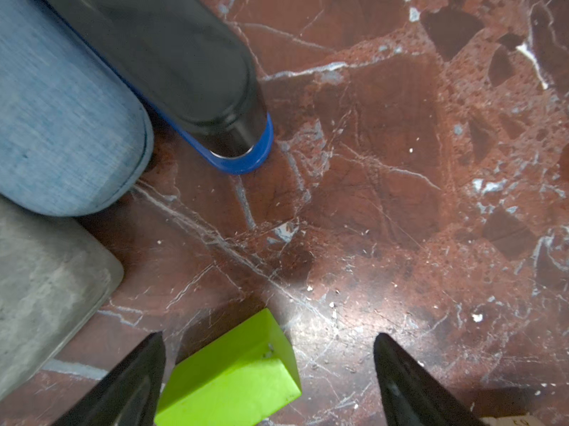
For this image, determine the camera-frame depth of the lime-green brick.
4 inches.
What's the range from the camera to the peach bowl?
Not in the image.
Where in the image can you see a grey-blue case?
(x=25, y=103)
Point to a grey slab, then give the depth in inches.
(x=6, y=288), 3 inches
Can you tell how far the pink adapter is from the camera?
No pink adapter in this image.
